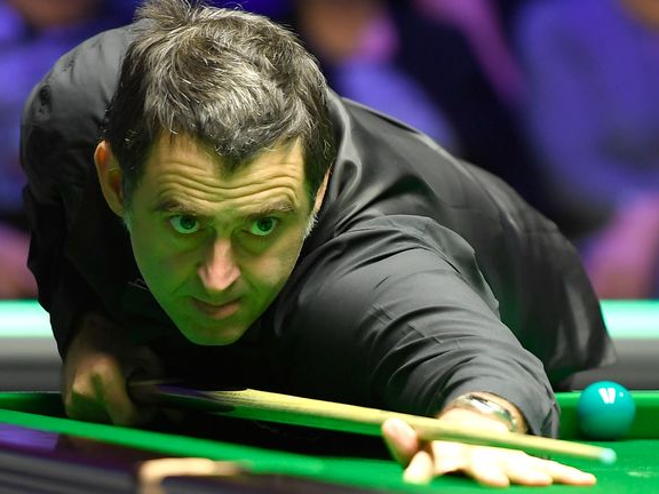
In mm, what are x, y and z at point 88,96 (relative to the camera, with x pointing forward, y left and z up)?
(5656, 431, 269)

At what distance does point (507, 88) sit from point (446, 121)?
41 centimetres

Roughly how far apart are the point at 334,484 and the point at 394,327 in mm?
1391

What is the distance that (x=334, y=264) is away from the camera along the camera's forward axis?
4.93 metres

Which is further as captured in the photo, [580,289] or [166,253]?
[580,289]

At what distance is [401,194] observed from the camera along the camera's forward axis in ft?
17.8

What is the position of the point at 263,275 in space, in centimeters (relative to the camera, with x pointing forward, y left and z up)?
(466, 10, -4)

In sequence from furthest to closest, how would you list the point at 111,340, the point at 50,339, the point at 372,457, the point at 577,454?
1. the point at 50,339
2. the point at 111,340
3. the point at 372,457
4. the point at 577,454

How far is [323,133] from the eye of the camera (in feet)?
15.8

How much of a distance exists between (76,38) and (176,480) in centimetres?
957

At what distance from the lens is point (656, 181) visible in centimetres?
1357

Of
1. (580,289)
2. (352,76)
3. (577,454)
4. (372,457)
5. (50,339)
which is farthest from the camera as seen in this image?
(352,76)

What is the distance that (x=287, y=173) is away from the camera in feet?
15.2

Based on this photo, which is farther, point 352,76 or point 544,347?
point 352,76

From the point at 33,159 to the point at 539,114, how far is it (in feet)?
25.4

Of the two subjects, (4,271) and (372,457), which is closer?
(372,457)

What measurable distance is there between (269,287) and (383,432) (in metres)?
0.93

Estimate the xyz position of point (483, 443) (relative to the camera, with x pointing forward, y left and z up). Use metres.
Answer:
(3.62, -0.18, -0.22)

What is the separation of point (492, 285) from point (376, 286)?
1.33 meters

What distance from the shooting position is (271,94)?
4660 millimetres

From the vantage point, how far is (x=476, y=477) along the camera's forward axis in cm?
357

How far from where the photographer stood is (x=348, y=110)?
5.87m

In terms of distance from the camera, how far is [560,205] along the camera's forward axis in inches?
523
